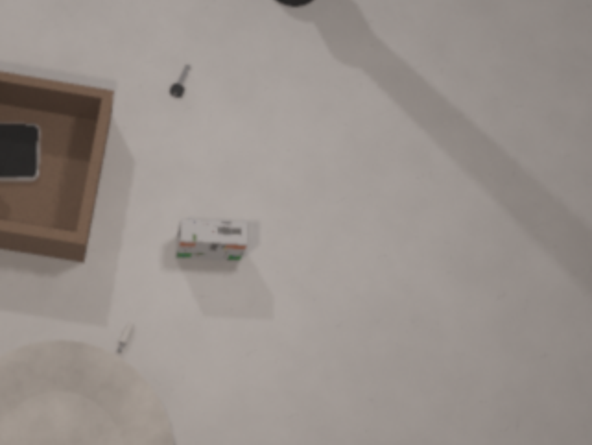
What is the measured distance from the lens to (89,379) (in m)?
1.357

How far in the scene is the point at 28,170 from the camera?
4.660ft

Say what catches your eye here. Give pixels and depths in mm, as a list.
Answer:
- box [211, 240]: 1374 mm

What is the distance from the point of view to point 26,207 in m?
1.414

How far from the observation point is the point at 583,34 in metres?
1.644

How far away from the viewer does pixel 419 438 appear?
4.654ft
